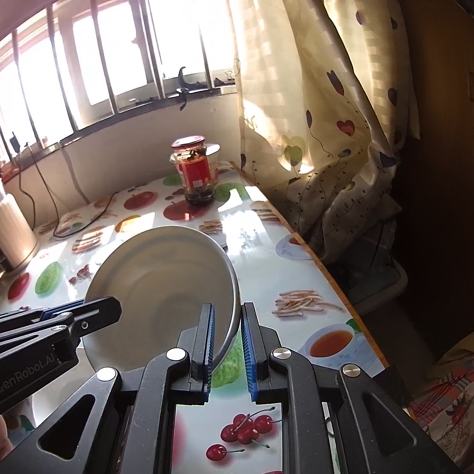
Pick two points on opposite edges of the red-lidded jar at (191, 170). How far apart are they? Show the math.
Physical size ≈ 5.8 cm
Endpoints: (179, 173), (209, 168)
Apparent size = √((209 - 179)² + (173 - 168)²) = 30 px
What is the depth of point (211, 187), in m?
0.45
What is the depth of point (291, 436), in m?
0.04
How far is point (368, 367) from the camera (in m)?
0.18
